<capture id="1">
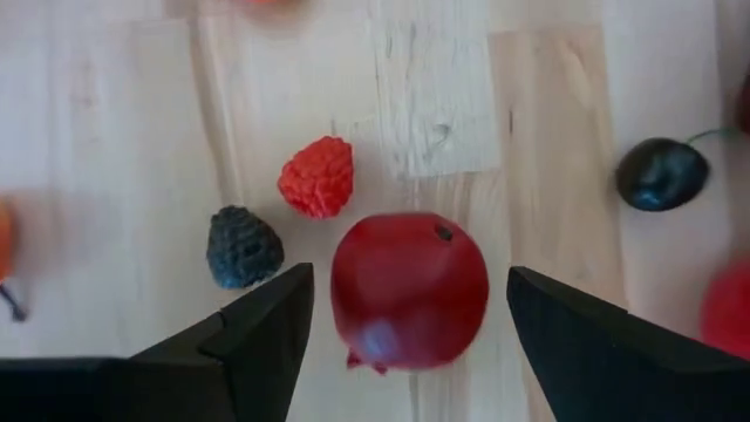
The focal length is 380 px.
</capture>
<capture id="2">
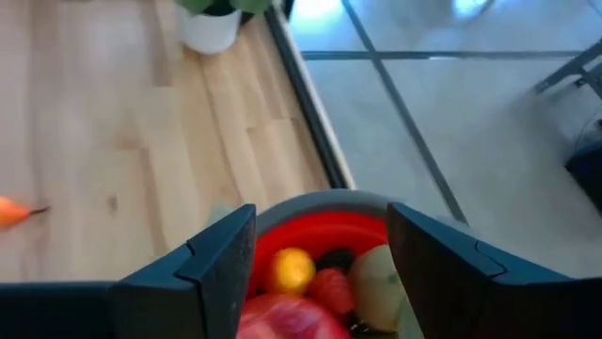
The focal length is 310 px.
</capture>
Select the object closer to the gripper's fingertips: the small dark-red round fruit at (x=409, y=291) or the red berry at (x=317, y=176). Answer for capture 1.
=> small dark-red round fruit
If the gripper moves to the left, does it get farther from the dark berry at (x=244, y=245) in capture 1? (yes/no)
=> No
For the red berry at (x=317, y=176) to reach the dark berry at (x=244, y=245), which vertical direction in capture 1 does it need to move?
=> down
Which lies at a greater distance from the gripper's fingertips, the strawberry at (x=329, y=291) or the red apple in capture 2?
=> strawberry
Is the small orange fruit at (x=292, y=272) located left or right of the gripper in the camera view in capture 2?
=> left
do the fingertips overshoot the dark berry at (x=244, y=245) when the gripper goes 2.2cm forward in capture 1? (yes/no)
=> Yes
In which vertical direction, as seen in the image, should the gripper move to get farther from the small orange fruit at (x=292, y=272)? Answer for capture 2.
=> up
